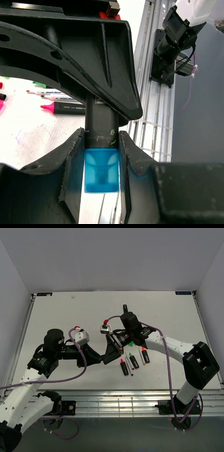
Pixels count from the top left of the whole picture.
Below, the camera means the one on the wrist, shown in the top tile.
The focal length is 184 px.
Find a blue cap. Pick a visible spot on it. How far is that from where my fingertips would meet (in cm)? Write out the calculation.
Where the fingertips would meet: pixel (102, 134), depth: about 14.9 cm
Blue cap: pixel (101, 172), depth: about 13.1 cm
Ahead = object depth - fingertip depth = 13.1 - 14.9 = -1.8 cm
Right of the fingertips: about 0.0 cm
Down from the fingertips: about 2.5 cm
Distance = sqrt(ahead^2 + right^2 + down^2) = sqrt((-1.8)^2 + 0.0^2 + 2.5^2) = 3.1 cm
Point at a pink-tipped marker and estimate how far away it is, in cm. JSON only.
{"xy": [68, 108], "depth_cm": 38.4}
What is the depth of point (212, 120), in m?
0.497
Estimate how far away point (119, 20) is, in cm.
14.4
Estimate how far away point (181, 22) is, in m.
0.400
